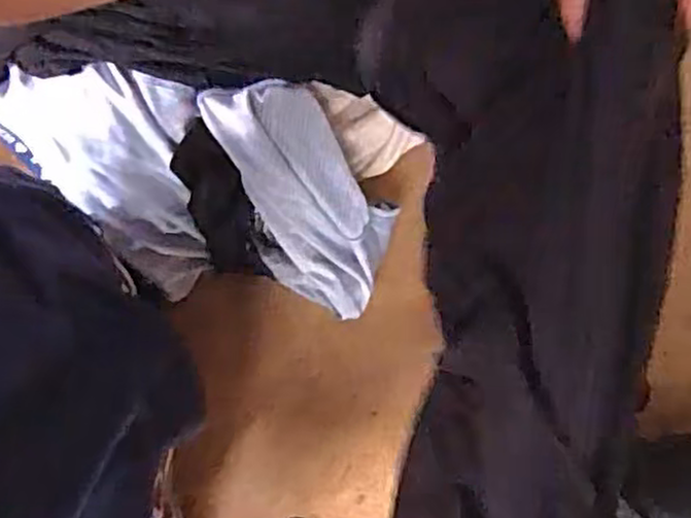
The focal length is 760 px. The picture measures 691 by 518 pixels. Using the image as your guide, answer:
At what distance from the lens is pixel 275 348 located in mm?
736

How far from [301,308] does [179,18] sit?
29.8cm

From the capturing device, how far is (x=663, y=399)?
715 mm

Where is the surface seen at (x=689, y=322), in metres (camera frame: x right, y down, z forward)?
(0.319, 0.058, 0.735)

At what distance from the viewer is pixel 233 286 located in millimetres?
735

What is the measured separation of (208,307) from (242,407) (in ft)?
0.326

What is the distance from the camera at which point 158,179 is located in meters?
0.648

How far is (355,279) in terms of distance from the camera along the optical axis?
657mm

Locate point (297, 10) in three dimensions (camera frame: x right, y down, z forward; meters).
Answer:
(-0.039, -0.196, 0.582)

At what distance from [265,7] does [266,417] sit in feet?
1.231

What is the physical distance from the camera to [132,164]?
63.6 cm

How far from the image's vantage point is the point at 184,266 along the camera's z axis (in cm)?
69.1

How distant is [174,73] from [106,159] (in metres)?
0.095

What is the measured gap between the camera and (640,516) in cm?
60.6

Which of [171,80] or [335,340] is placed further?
[335,340]

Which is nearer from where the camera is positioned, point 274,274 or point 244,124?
point 244,124

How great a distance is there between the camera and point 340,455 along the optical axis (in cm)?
72.0

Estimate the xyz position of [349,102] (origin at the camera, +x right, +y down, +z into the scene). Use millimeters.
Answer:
(3, -132, 629)

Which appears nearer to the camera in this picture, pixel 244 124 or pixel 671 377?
pixel 244 124

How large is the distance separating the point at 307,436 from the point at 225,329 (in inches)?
4.98

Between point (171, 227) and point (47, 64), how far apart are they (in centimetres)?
17.5
